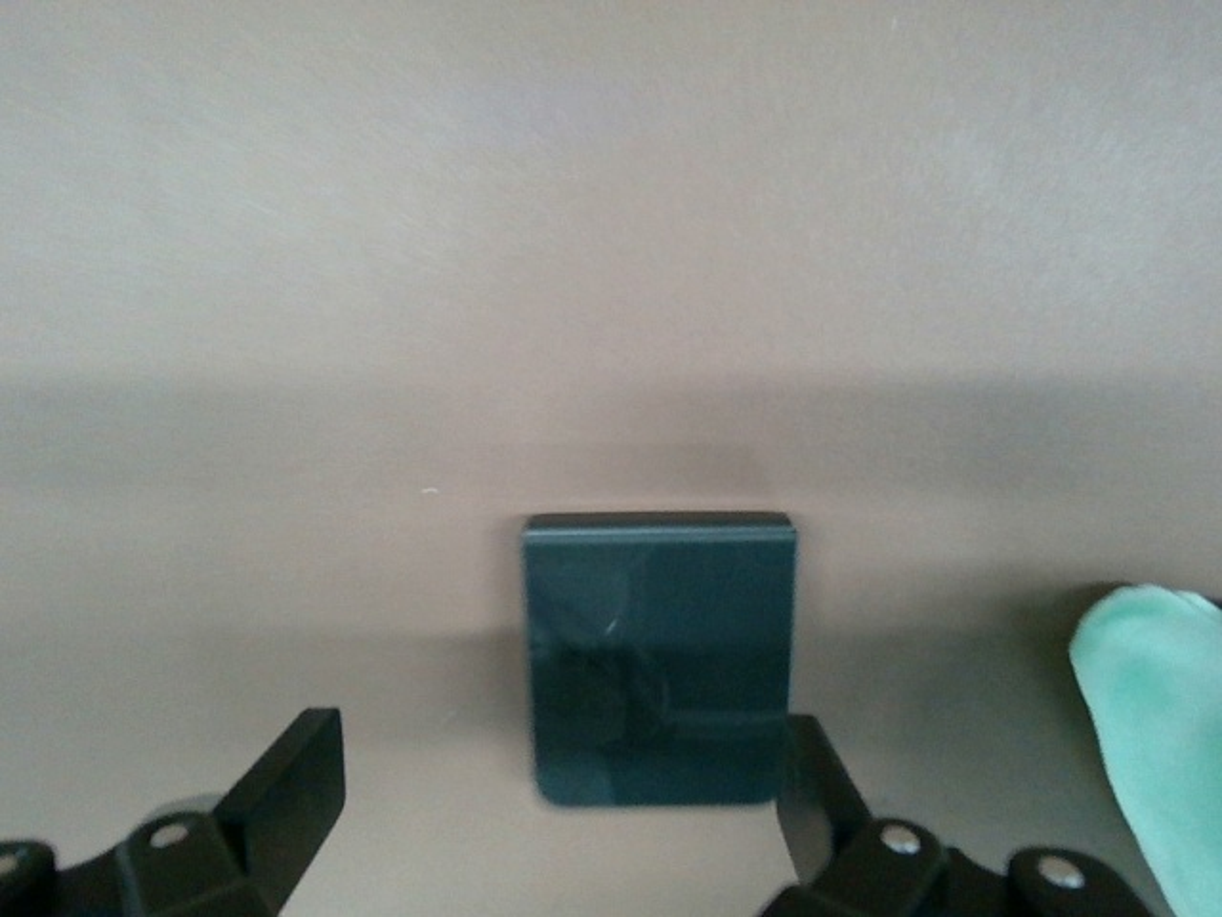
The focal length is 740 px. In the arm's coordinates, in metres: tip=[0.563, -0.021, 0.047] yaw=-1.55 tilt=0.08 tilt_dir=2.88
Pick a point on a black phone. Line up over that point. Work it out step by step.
Black phone: pixel (661, 648)
Where the gripper would land: (578, 651)
Gap right in the picture ~ 0.023 m
Gap up in the picture ~ 0.001 m
Picture right, in the arm's axes = (cos(yaw), sin(yaw)) = (cos(-1.55), sin(-1.55)) = (0.021, -1.000)
Picture up, in the arm's axes = (-sin(yaw), cos(yaw)) = (1.000, 0.021)
Move = gap right * picture right + gap up * picture up = 0.023 * (0.021, -1.000) + 0.001 * (1.000, 0.021) = (0.001, -0.023) m
Target = tip + move = (0.563, -0.021) + (0.001, -0.023) = (0.564, -0.044) m
Length of the move = sqrt(0.001**2 + (-0.023)**2) = 0.023 m
Lined up to begin with (within 0.02 m)? 0.023 >= 0.02, so no
